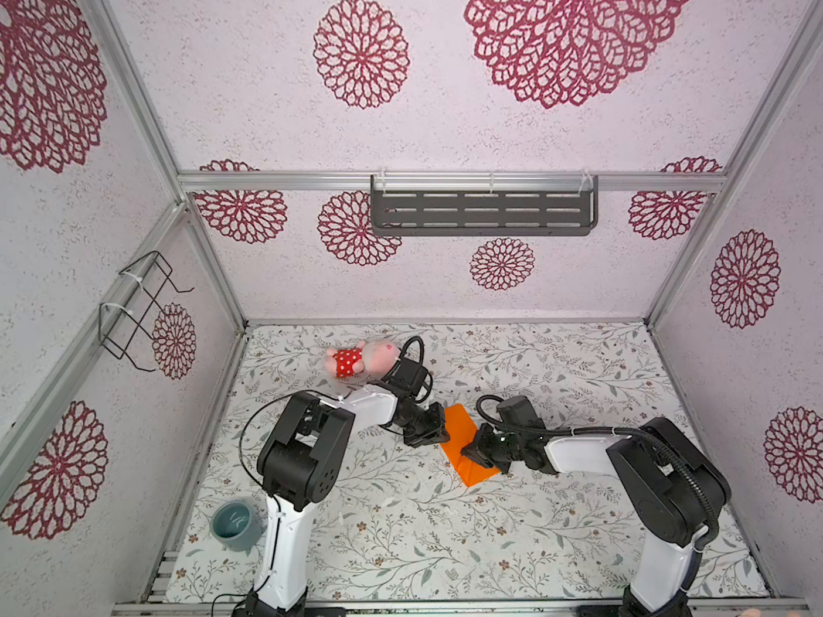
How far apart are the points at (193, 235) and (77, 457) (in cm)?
55.4
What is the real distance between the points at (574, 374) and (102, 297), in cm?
102.3
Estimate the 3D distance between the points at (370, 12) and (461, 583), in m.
1.02
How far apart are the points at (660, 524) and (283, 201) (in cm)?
96.1
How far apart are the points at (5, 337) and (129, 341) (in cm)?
18.2
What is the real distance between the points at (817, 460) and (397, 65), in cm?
103.0
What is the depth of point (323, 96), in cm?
83.2
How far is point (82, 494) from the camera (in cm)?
71.5
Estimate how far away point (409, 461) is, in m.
0.97
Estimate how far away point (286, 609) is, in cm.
64.2
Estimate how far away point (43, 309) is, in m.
0.64
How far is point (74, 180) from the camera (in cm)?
69.3
